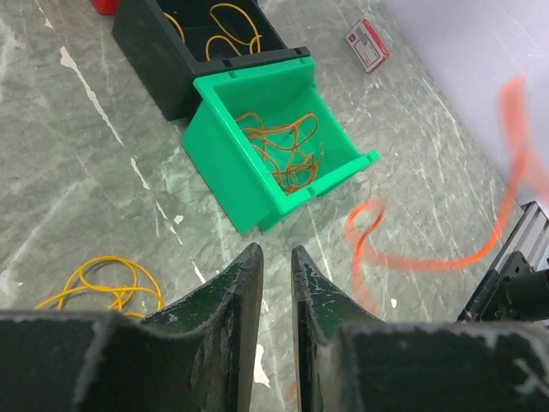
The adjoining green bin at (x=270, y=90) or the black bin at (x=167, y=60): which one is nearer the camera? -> The black bin, I think.
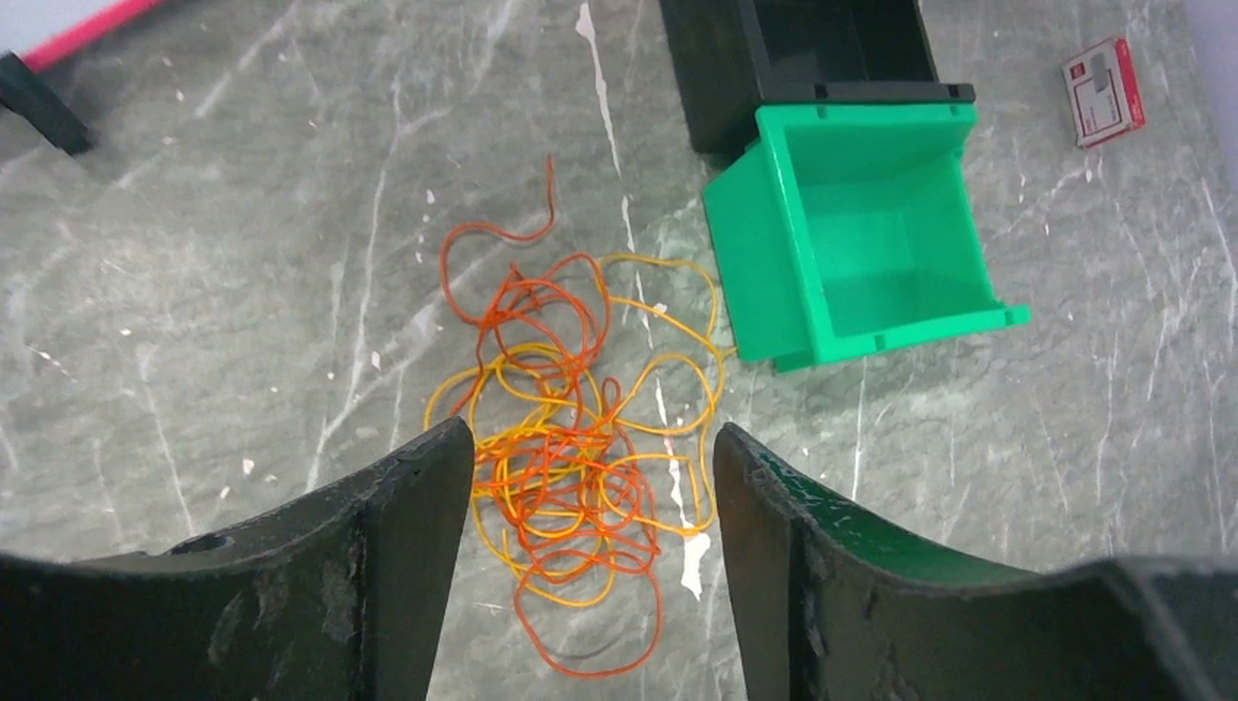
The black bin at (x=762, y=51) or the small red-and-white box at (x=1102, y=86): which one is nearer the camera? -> The black bin, I think.
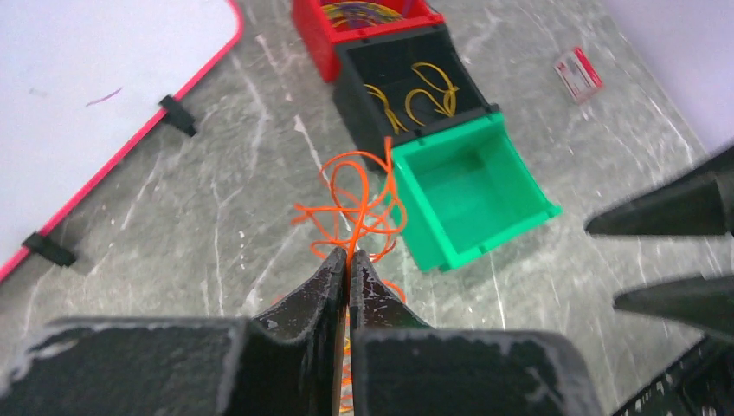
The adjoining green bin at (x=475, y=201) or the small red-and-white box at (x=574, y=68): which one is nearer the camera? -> The adjoining green bin, I think.
